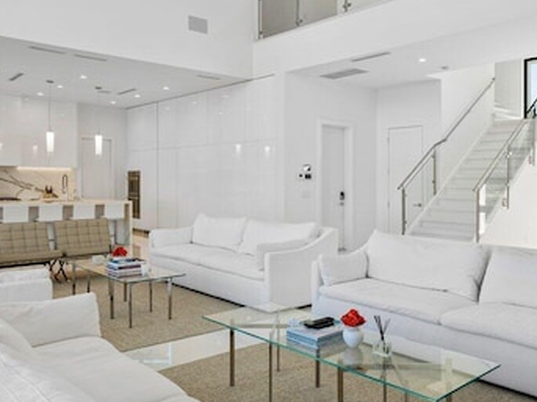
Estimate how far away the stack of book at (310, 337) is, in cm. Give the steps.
Edge pixels: (285, 335), (341, 337)
Physical size ≈ 33.8 cm
Apparent size = sqrt((341 - 285)^2 + (337 - 335)^2) = 56 px
Focal length ≈ 540 px
Depth = focal length * physical size / apparent size = 540 * 33.8 / 56 = 325.9 cm
